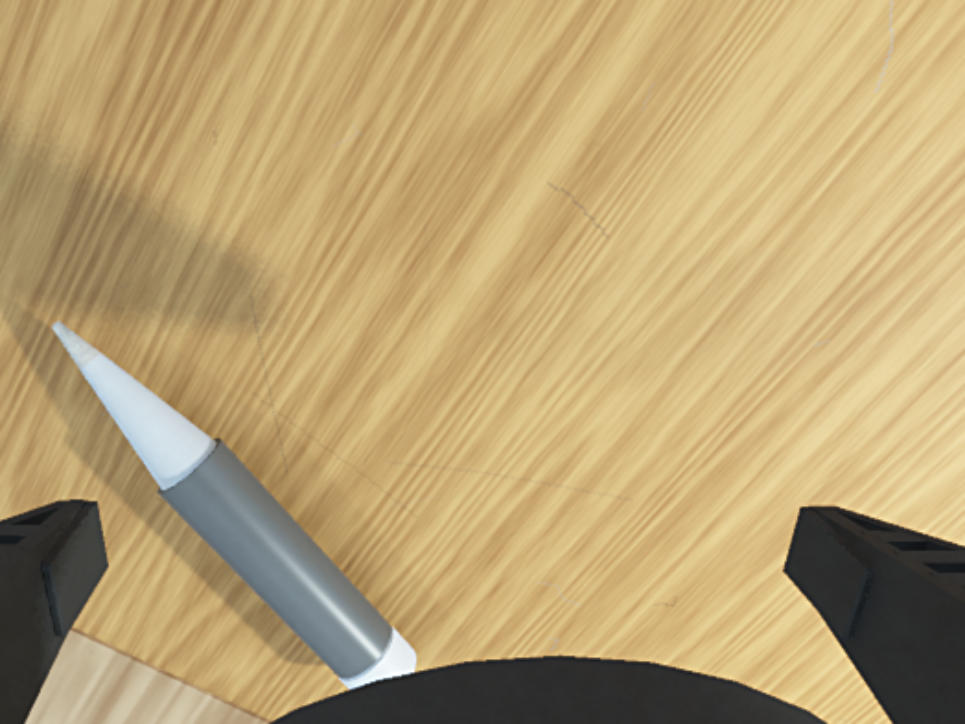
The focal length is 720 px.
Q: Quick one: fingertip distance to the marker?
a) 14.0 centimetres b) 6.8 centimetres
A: b) 6.8 centimetres
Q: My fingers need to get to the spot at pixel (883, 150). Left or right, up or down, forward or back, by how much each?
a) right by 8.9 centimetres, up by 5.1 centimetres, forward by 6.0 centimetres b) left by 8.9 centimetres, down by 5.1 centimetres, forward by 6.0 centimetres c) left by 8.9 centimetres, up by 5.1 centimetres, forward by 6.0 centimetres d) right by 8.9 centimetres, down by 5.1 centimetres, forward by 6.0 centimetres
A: a) right by 8.9 centimetres, up by 5.1 centimetres, forward by 6.0 centimetres
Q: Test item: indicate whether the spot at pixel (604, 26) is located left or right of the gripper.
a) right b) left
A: a) right
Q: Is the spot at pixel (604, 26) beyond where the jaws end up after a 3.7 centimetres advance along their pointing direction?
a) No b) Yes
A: b) Yes
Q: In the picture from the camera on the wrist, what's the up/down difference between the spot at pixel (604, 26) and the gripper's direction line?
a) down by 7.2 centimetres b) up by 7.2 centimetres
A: b) up by 7.2 centimetres
